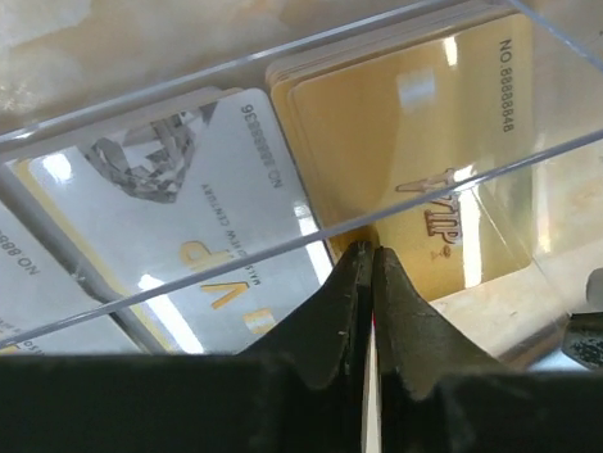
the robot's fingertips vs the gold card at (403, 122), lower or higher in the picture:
lower
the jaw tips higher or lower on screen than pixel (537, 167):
lower
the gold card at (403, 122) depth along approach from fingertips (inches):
0.6
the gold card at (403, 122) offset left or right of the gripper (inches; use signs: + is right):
+0.3
